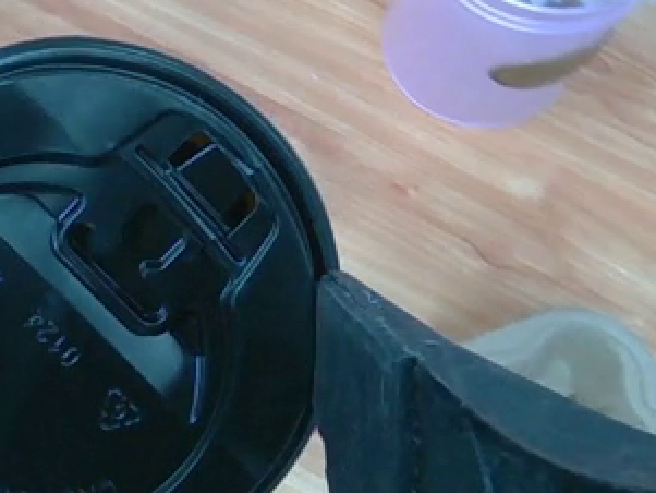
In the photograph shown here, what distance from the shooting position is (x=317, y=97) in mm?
553

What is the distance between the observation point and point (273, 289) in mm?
142

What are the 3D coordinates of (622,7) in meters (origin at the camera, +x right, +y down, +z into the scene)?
(0.117, -0.099, 0.413)

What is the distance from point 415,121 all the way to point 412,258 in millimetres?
79

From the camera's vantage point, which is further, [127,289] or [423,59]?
[423,59]

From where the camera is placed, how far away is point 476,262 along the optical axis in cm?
54.1

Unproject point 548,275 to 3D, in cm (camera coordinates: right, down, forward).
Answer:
(11.2, 1.4, 54.3)

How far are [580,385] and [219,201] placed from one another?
36.8cm

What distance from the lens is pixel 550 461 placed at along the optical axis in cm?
7.7

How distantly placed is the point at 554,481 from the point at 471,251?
0.47 meters

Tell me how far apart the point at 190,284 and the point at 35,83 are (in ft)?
0.12

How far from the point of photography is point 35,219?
136 mm

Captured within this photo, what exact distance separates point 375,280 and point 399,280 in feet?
0.04

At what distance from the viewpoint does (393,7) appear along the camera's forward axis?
52.0 cm

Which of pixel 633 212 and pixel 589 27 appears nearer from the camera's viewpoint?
pixel 589 27

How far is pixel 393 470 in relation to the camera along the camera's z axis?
0.11m

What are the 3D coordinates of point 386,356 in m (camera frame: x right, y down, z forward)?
(0.006, 0.012, 0.109)

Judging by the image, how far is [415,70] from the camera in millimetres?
525

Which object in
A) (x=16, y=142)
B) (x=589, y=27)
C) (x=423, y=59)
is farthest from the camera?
(x=423, y=59)

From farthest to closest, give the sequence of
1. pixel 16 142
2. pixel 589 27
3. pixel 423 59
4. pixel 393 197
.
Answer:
1. pixel 393 197
2. pixel 423 59
3. pixel 589 27
4. pixel 16 142

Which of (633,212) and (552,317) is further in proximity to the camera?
(633,212)

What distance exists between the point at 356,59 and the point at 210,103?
0.43 m

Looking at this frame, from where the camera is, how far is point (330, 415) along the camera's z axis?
0.14 metres
